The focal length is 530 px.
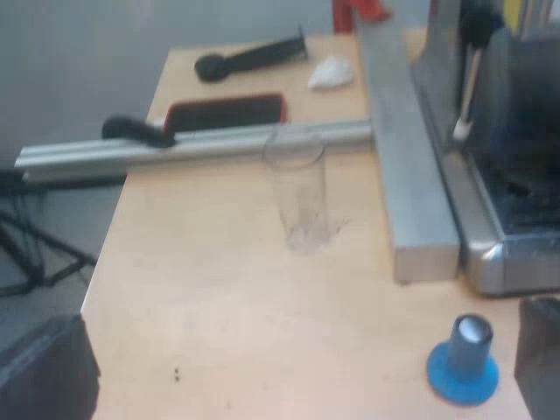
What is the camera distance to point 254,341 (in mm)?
440

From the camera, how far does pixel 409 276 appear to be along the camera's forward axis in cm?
45.2

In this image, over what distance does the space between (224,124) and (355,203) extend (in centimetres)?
19.8

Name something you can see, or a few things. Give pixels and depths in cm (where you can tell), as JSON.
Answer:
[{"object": "white wad", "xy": [331, 73], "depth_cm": 67.1}, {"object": "thicker bar", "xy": [411, 166], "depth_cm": 49.0}, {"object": "glass", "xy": [298, 197]}, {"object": "rail", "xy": [193, 149], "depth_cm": 58.8}, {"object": "tamper", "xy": [464, 360], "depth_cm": 36.6}]

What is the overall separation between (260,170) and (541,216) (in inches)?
11.40

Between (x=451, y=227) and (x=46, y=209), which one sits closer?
(x=451, y=227)

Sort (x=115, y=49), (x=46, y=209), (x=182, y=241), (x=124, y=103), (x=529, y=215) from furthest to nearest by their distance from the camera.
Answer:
(x=46, y=209) → (x=124, y=103) → (x=115, y=49) → (x=182, y=241) → (x=529, y=215)

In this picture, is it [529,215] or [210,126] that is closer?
[529,215]

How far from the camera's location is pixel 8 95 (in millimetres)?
1471

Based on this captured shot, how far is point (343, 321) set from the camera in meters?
0.443

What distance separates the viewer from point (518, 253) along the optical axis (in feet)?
1.331

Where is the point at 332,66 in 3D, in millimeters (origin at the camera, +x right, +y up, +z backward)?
(58, 199, -673)

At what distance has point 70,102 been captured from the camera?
58.12 inches

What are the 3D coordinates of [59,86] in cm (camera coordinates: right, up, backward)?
(-61.2, 36.9, -143.8)

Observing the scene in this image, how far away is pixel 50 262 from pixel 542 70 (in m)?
1.472

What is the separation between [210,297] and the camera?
0.476m

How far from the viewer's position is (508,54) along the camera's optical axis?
0.421 metres

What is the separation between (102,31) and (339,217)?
104.6cm
